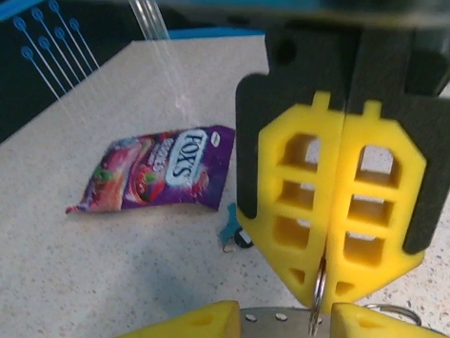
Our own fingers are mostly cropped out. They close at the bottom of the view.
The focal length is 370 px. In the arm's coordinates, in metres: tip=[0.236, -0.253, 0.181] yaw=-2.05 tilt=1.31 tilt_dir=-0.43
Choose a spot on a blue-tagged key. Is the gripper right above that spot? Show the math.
Blue-tagged key: pixel (230, 226)
Where the gripper would land: below the picture
Offset right in the picture ~ -0.083 m
Offset up in the picture ~ 0.190 m
Picture right, in the arm's axes = (cos(yaw), sin(yaw)) = (cos(-2.05), sin(-2.05)) = (-0.461, -0.887)
Picture up, in the arm's axes = (-sin(yaw), cos(yaw)) = (0.887, -0.461)
Move = offset right * picture right + offset up * picture up = -0.083 * (-0.461, -0.887) + 0.190 * (0.887, -0.461) = (0.207, -0.014) m
New position = tip + move = (0.236, -0.253) + (0.207, -0.014) = (0.443, -0.267) m
Distance to move = sqrt(0.207**2 + (-0.014)**2) = 0.207 m
Lined up (within 0.02 m)? 0.207 >= 0.02, so no
